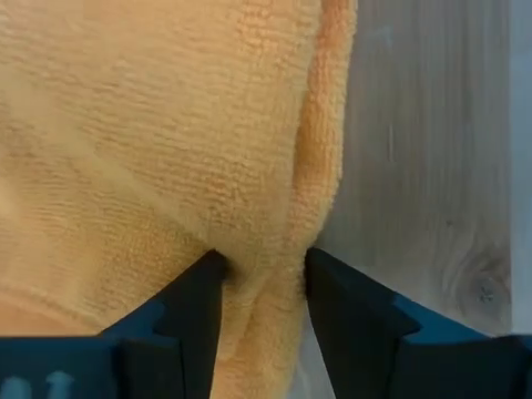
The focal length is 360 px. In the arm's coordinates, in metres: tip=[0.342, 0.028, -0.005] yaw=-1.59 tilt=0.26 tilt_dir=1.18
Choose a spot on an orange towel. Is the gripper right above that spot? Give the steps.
Orange towel: at (261, 276)
Where the gripper would land: (261, 265)
Error right in the picture ≈ 0.000 m
Error up in the picture ≈ -0.003 m
Picture right, in the arm's axes = (cos(yaw), sin(yaw)) = (cos(-1.59), sin(-1.59)) = (-0.019, -1.000)
Picture up, in the arm's axes = (-sin(yaw), cos(yaw)) = (1.000, -0.019)
Move = error right * picture right + error up * picture up = 0.000 * (-0.019, -1.000) + (-0.003) * (1.000, -0.019) = (-0.003, 0.000) m
Goal = tip + move = (0.342, 0.028) + (-0.003, 0.000) = (0.339, 0.028) m
Distance to move = sqrt((-0.003)^2 + 0.000^2) = 0.003 m
Lined up (within 0.02 m)? 0.003 < 0.02, so yes
